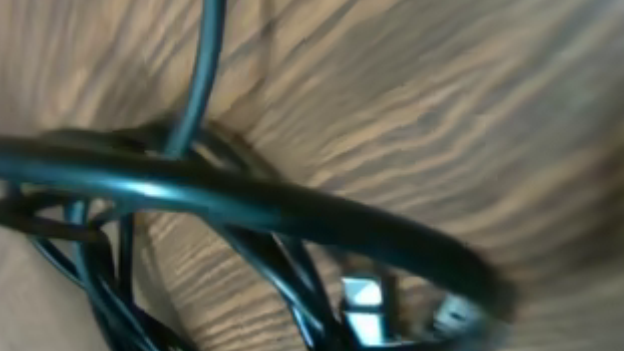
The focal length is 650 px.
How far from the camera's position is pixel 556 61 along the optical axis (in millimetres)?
89

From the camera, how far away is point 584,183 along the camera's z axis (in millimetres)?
95

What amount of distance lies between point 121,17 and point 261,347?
102 millimetres

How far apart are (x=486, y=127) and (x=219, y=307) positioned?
0.420ft

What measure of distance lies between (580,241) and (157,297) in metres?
0.174

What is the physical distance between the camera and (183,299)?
22.4cm

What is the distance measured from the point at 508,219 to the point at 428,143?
1.9 cm

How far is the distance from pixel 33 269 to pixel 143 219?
0.490ft

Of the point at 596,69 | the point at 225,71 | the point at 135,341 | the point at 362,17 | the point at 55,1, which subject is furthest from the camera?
the point at 135,341

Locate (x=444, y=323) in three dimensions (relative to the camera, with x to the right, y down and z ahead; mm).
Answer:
(28, 31, 133)

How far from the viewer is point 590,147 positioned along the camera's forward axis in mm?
92

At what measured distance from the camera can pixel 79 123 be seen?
0.696ft

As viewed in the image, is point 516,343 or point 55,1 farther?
point 55,1

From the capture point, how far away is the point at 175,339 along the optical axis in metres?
0.239

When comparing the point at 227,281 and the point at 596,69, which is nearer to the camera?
the point at 596,69

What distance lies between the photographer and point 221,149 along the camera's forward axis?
6.26 inches

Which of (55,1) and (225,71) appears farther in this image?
(55,1)

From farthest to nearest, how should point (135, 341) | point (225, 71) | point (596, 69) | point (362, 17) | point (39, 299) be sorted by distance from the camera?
point (39, 299), point (135, 341), point (225, 71), point (362, 17), point (596, 69)

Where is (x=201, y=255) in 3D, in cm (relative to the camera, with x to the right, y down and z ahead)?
(-3.2, 2.4, 19.8)

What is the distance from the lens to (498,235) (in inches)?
4.39

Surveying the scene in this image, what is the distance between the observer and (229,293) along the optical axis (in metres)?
0.197

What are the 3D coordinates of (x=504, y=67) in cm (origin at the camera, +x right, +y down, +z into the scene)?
(2.9, -1.6, 9.6)

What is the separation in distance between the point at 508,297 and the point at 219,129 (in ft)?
0.259
